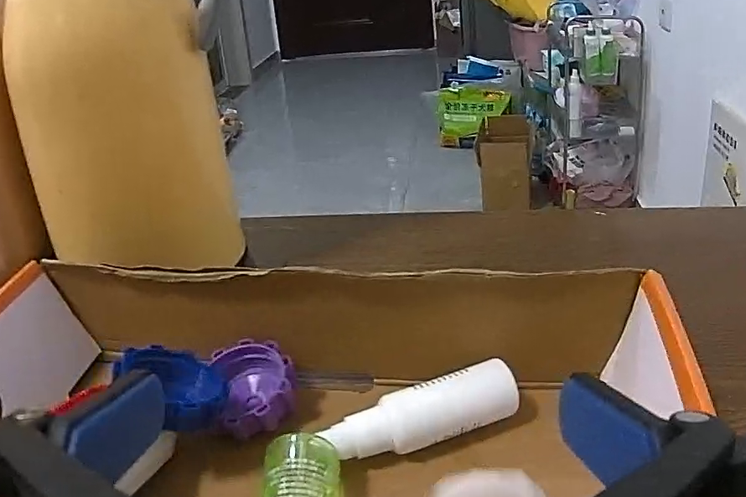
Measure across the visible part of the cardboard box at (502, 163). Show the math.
True size ≈ 16.7 cm
Edges: (479, 163), (530, 163)
Size in pixels = 530 - 479 = 51 px
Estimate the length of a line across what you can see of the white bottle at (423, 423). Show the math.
True size ≈ 2.7 cm
Edges: (410, 386), (431, 444)
Size in pixels = √((431 - 410)² + (444 - 386)²) = 62 px
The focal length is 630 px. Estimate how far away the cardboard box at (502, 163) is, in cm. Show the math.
Depth = focal length · true size / size in pixels = 630 · 16.7 / 51 = 206.3 cm
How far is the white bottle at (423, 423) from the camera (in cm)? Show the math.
Depth = focal length · true size / size in pixels = 630 · 2.7 / 62 = 27.4 cm
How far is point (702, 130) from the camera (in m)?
1.310
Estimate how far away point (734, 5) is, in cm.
106.5
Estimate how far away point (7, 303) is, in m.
0.292
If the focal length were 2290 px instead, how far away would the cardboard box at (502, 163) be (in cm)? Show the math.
Depth = focal length · true size / size in pixels = 2290 · 16.7 / 51 = 749.9 cm
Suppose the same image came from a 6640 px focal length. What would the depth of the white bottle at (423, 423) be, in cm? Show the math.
Depth = focal length · true size / size in pixels = 6640 · 2.7 / 62 = 289.2 cm
